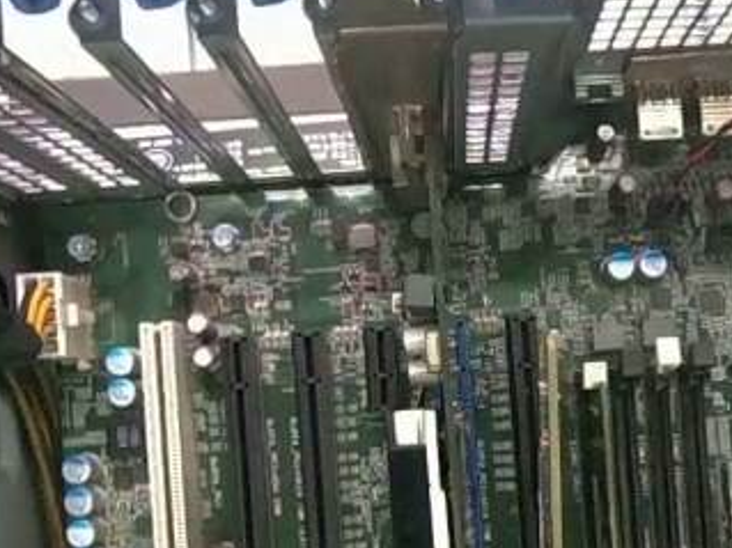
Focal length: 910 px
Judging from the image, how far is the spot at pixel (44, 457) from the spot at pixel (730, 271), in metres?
Around 0.206 m, point to point.

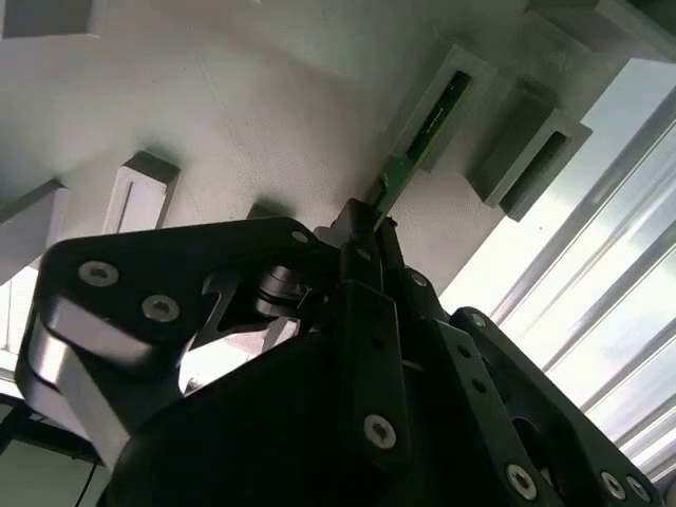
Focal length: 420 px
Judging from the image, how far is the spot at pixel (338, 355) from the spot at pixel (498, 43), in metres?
Around 0.113 m, point to point.

